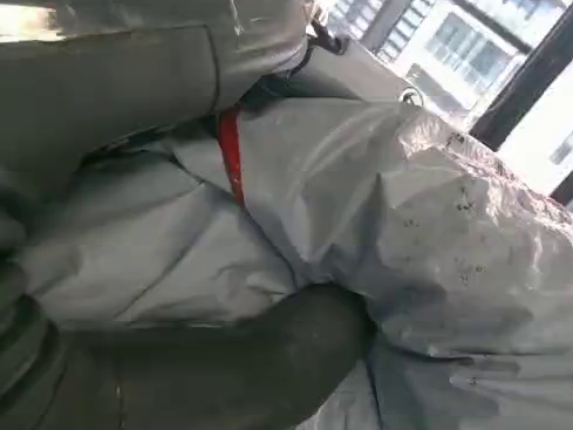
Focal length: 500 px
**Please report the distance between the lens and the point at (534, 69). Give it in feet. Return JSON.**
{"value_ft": 7.5}

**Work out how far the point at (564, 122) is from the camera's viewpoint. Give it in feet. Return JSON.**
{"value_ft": 7.3}

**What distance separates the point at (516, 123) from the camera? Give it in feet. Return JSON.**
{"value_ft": 7.9}

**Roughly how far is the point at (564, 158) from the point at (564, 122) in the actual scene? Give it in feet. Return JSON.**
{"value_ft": 0.6}

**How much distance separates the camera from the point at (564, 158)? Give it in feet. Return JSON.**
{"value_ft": 7.2}

